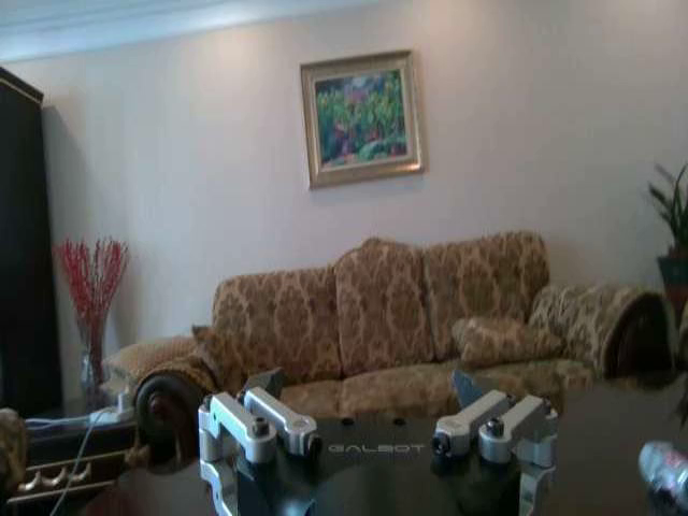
Operator: Looking at the picture, what's the actual width of the framed painting, in m? Reply in plain English.
Robot: 0.79 m
Operator: How far off is the framed painting from whoever took this picture, in m? Reply in plain English.
Robot: 2.40 m.
Operator: Which sits in front relative to the camera, the dark tabletop or the sofa? Reply in plain English.
Robot: Pretty sure it's the dark tabletop.
